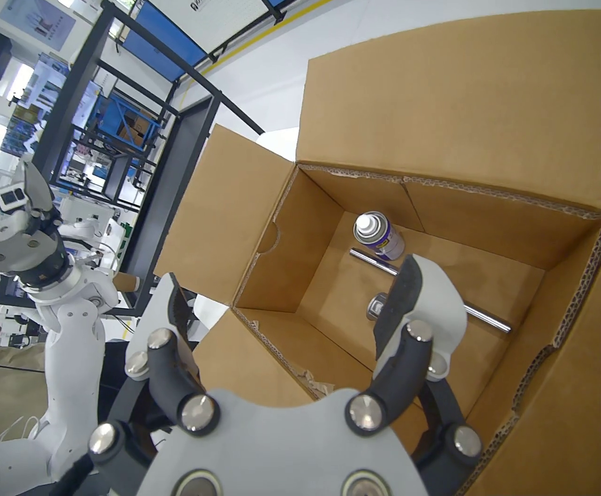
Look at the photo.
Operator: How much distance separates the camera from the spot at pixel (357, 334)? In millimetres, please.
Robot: 358 mm
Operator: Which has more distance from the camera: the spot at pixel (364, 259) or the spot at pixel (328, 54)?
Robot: The spot at pixel (364, 259)
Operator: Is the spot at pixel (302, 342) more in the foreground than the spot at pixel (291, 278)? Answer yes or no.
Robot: Yes
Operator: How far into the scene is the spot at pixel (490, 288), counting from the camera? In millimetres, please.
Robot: 268 mm
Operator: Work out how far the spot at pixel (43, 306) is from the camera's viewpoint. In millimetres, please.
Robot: 292 mm
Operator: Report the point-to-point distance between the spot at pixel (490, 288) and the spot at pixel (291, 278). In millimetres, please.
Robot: 278 mm
